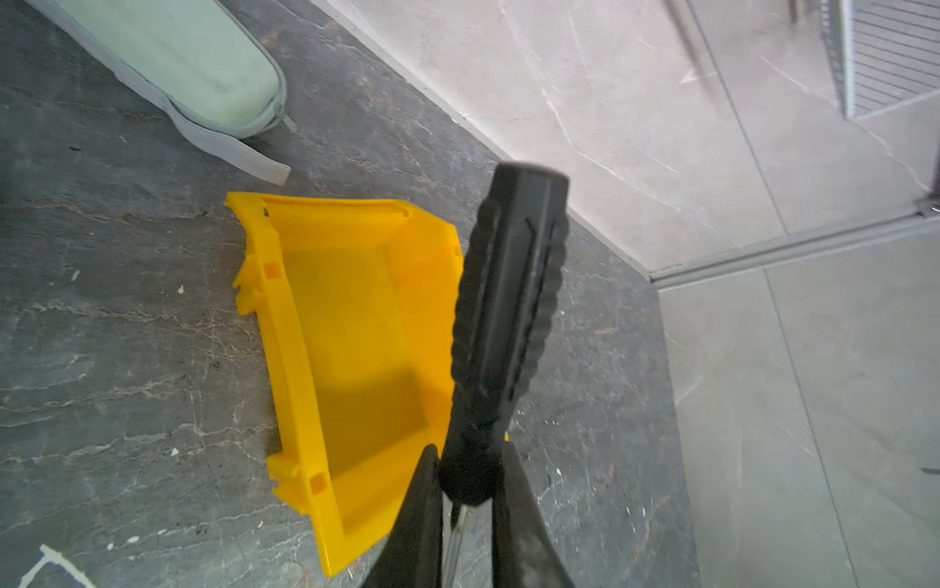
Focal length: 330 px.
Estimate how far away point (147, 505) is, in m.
0.158
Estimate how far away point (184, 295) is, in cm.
18.6
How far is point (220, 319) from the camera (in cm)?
19.5
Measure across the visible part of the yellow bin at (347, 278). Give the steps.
True span ≈ 18.5 cm
Edges: (341, 200), (373, 544)
Span in pixels = sqrt((373 - 341)^2 + (544 - 200)^2) = 345 px
